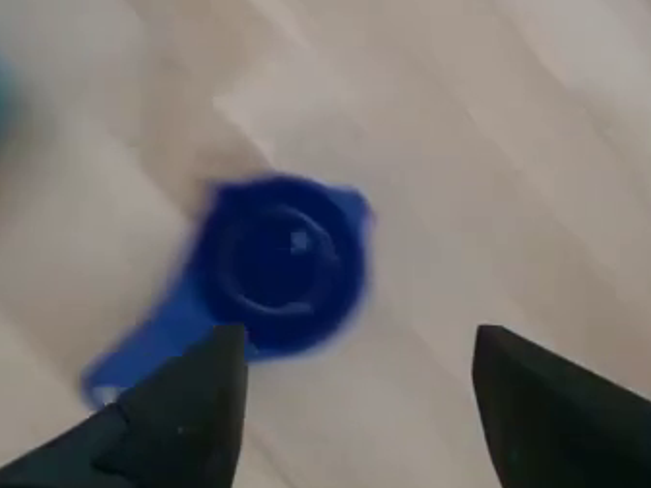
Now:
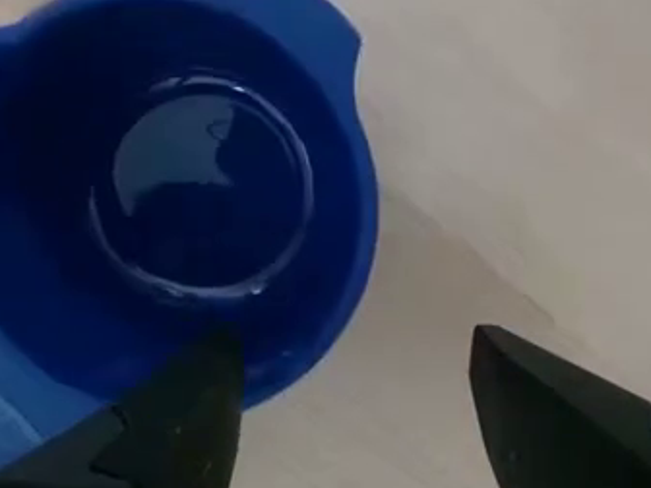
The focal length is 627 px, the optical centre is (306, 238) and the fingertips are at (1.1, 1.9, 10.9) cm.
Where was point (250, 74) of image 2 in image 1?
[313, 211]
